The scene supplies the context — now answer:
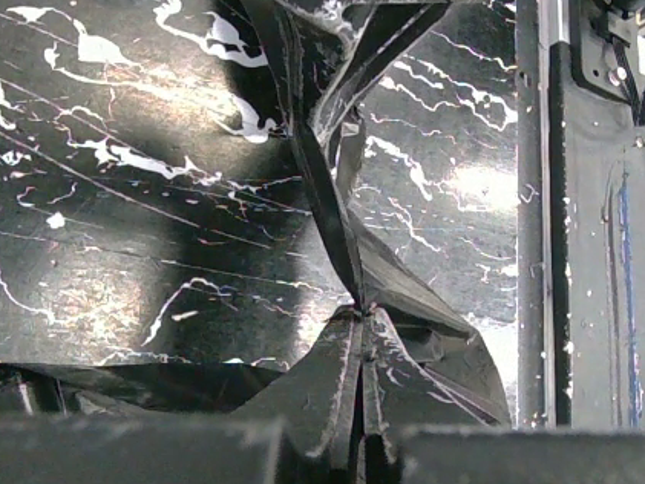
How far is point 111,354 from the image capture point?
0.252 m

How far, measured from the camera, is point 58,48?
0.267 m

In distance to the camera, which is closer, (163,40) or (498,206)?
(163,40)

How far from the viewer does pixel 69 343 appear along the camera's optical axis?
0.245 metres

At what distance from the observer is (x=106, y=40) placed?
0.907ft

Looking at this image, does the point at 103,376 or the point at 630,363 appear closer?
the point at 103,376

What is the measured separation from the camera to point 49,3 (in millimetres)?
268

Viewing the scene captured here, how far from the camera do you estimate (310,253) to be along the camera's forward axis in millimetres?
302

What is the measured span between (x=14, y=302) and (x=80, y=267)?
2.7cm

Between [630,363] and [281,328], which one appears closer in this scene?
[281,328]

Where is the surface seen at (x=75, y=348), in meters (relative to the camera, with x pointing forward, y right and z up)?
(0.246, -0.098, -0.043)

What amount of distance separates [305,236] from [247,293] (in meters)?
0.042

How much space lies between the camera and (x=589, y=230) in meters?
0.400

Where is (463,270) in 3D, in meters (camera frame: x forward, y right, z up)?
(0.345, 0.083, -0.017)

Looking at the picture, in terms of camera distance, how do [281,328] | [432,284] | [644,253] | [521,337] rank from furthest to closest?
[644,253] → [521,337] → [432,284] → [281,328]

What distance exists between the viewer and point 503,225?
0.367 meters

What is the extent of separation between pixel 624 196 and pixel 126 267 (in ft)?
1.142

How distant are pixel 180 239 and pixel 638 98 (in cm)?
36.3

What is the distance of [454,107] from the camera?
1.204ft

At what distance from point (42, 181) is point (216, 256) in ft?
0.256

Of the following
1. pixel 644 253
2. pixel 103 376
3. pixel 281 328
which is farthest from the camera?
pixel 644 253

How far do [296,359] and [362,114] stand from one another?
0.456 ft

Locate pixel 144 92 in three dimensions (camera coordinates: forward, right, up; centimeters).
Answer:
(28.0, -8.1, 6.8)
